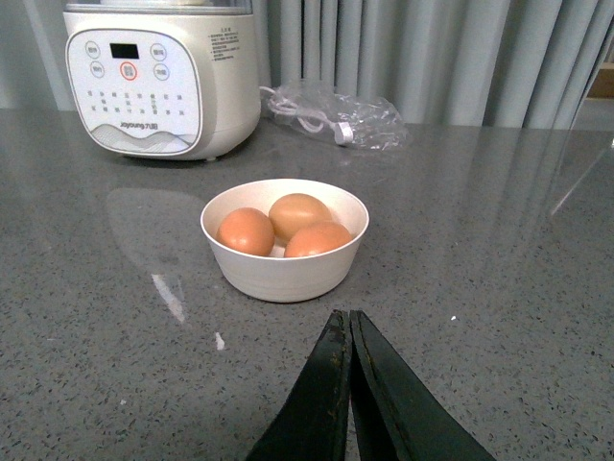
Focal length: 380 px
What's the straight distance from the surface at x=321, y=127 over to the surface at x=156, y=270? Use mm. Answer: 375 mm
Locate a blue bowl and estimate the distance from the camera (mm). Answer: I can't spot any blue bowl.
